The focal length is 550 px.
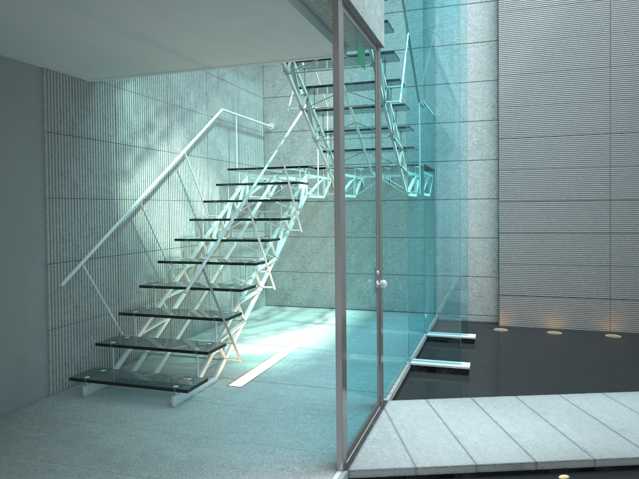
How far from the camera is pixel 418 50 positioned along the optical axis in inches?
158

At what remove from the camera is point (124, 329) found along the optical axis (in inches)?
160

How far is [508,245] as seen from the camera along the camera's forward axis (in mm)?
5481

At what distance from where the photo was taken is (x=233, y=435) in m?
2.77

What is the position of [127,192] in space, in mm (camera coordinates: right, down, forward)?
(-1420, -207, 4092)

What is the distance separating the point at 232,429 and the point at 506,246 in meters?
3.60

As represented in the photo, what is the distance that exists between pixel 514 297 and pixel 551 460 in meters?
3.16

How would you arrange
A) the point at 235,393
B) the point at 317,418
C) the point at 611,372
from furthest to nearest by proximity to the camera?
the point at 611,372
the point at 235,393
the point at 317,418

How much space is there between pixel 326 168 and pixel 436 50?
4.66ft

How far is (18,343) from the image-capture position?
3.18 m

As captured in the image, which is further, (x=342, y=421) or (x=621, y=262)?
(x=621, y=262)

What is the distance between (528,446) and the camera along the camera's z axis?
260 centimetres

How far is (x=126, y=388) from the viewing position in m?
3.52

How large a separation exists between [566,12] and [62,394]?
5.31 m

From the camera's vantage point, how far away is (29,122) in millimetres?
3256

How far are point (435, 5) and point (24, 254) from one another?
3.18 metres

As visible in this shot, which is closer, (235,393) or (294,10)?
(294,10)

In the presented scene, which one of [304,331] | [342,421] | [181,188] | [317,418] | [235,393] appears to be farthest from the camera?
[304,331]

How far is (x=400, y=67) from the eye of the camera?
3833mm

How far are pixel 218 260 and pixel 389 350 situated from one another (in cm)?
155

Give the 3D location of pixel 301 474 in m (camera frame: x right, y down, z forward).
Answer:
(-0.08, 1.08, 2.35)

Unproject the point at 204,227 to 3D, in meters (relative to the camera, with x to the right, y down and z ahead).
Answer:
(-1.07, 0.07, 5.16)

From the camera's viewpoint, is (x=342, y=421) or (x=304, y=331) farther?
(x=304, y=331)
